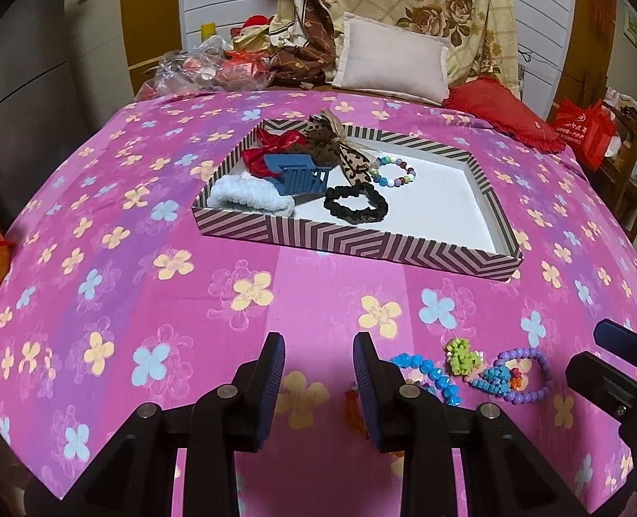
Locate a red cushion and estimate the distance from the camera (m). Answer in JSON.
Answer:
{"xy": [497, 111], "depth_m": 0.593}

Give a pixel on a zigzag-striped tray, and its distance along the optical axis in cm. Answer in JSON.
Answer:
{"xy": [355, 242], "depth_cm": 23.5}

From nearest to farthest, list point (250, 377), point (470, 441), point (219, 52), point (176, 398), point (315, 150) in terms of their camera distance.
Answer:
point (470, 441) < point (250, 377) < point (176, 398) < point (315, 150) < point (219, 52)

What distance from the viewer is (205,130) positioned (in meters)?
0.45

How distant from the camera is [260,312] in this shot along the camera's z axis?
21.1cm

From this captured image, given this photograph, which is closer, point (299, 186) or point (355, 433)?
point (355, 433)

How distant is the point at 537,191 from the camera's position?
0.38 metres

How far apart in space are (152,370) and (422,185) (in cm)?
36.6

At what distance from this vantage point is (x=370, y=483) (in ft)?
0.42

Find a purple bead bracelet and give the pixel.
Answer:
(525, 376)

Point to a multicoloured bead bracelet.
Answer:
[393, 173]

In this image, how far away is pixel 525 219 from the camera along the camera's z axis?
0.32 meters

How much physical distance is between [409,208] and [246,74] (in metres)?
0.74

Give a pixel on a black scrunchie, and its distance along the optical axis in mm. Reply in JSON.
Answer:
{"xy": [355, 202], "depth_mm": 303}

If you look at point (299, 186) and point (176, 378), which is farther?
point (299, 186)

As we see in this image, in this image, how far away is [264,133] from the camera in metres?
0.36

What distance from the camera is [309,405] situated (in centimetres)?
16.5

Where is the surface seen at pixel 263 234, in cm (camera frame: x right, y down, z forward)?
(-5.0, -2.2, 24.6)

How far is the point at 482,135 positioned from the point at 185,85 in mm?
836

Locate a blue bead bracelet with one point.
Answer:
[426,371]

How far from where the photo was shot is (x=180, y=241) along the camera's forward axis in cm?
26.0

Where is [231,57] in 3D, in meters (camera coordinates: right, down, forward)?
(-0.299, -0.700, 0.717)

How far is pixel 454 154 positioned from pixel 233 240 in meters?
0.34
